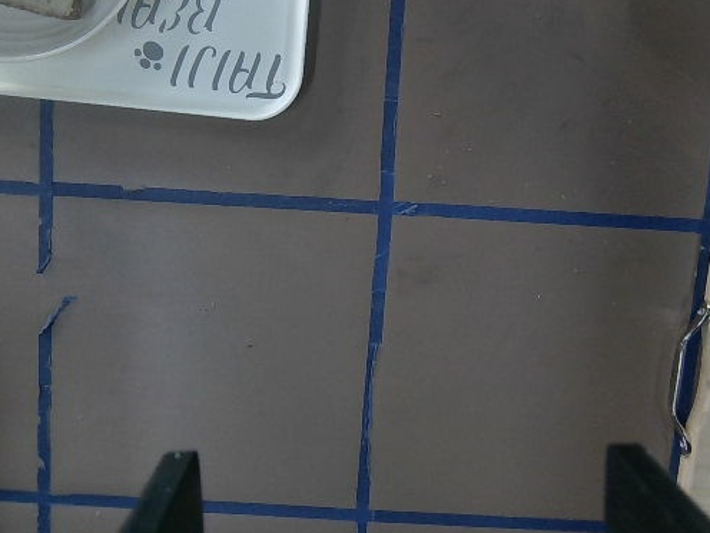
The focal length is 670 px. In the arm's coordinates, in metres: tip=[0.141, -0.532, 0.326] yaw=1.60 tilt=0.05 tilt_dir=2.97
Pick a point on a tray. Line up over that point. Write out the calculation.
Tray: pixel (208, 35)
Spot straight below the gripper: (363, 271)
Gap right in the image ≈ -0.104 m
Gap up in the image ≈ 0.171 m
Image right, in the arm's axes = (cos(yaw), sin(yaw)) = (cos(1.60), sin(1.60)) = (-0.029, 1.000)
Image up, in the arm's axes = (-sin(yaw), cos(yaw)) = (-1.000, -0.029)
Move = gap right × image right + gap up × image up = -0.104 × (-0.029, 1.000) + 0.171 × (-1.000, -0.029) = (-0.168, -0.109) m
Goal = tip + move = (0.141, -0.532) + (-0.168, -0.109) = (-0.027, -0.641) m
Length of the move = √((-0.168)² + (-0.109)²) = 0.200 m
Lined up already (within 0.02 m)? 0.200 ≥ 0.02, so no
